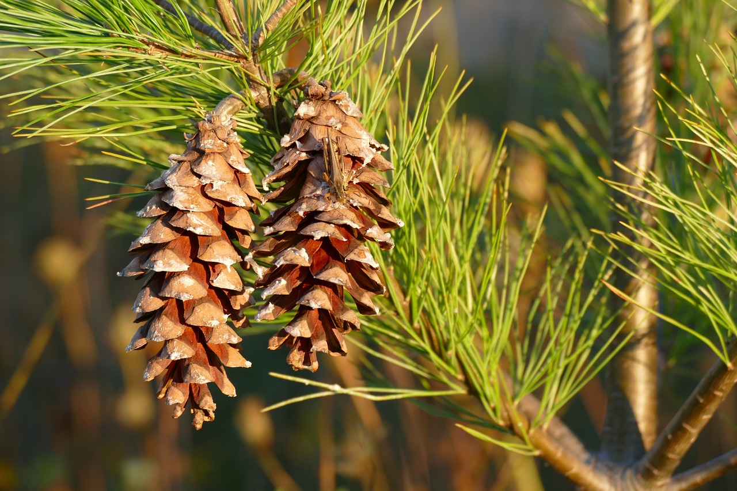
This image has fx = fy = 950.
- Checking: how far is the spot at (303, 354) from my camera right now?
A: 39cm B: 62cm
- A
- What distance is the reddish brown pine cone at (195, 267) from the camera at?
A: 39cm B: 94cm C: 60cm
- A
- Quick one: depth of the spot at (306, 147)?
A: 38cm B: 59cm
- A
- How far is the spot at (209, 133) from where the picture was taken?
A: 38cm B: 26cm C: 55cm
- A
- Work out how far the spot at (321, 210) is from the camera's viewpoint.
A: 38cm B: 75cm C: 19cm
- A
